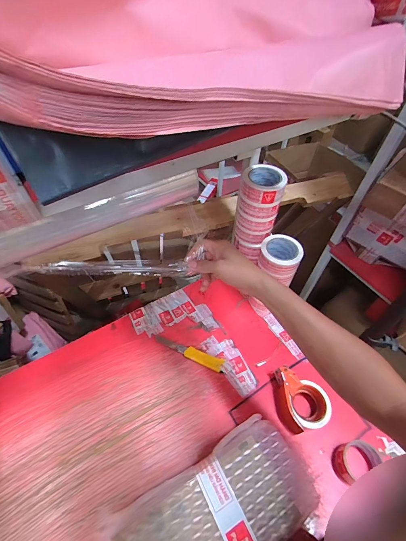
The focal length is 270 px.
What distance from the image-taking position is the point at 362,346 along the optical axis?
1.260ft

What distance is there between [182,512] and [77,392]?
15.26 inches

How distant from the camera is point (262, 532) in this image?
456 mm

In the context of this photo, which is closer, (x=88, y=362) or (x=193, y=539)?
(x=193, y=539)

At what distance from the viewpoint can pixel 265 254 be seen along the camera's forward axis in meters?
0.710

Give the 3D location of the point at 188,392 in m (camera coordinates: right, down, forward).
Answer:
(-0.039, 0.320, 0.719)

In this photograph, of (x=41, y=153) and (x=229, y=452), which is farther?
(x=229, y=452)

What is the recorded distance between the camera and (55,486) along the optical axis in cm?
59.5

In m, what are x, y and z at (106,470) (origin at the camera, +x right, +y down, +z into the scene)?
(-0.215, 0.445, 0.610)

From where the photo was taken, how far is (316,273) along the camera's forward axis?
1.214 metres

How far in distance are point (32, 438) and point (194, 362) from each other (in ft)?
1.378

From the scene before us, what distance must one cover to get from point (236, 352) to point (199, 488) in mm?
344

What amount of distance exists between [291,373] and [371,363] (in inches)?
13.64

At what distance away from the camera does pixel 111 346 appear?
0.789 metres

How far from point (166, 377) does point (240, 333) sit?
0.261 m

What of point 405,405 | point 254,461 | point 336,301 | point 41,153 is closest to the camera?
point 41,153

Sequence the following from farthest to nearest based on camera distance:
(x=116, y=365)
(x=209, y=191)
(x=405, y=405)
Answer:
(x=209, y=191)
(x=116, y=365)
(x=405, y=405)

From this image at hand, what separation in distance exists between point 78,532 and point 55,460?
0.479 ft

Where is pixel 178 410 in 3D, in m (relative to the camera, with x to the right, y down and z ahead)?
(-0.063, 0.355, 0.693)

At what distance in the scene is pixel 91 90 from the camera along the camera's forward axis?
0.546 ft

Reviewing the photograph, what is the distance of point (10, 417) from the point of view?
67.1cm

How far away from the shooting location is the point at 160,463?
2.018 feet

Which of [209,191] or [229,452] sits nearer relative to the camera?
[229,452]
